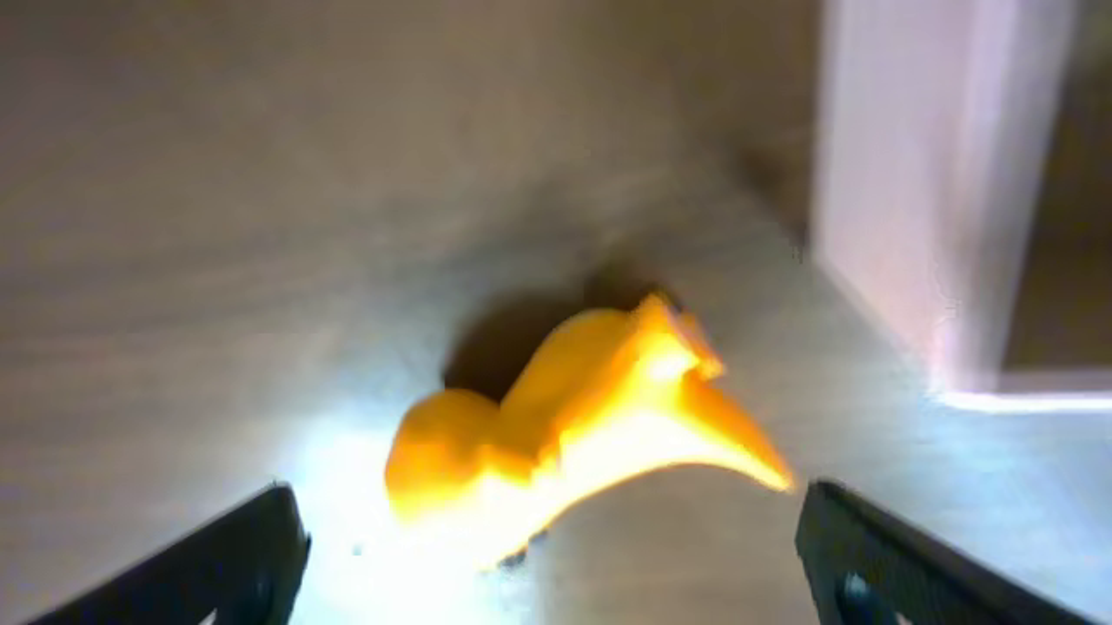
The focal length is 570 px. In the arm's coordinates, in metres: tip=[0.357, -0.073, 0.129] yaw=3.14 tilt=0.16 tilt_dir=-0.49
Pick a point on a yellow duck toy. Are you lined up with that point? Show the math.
Yellow duck toy: pixel (612, 414)
Spot straight below the gripper: (608, 270)
Error right in the image ≈ 0.006 m
Error up in the image ≈ -0.032 m
Image right, in the arm's axes = (cos(yaw), sin(yaw)) = (cos(3.14), sin(3.14)) = (-1.000, 0.002)
Image up, in the arm's axes = (-sin(yaw), cos(yaw)) = (-0.002, -1.000)
Move = error right · image right + error up · image up = 0.006 · (-1.000, 0.002) + (-0.032) · (-0.002, -1.000) = (-0.006, 0.032) m
New position = tip + move = (0.357, -0.073) + (-0.006, 0.032) = (0.351, -0.041) m
Distance to move = √((-0.006)² + 0.032²) = 0.033 m
Lined up (within 0.02 m)? 0.033 ≥ 0.02, so no
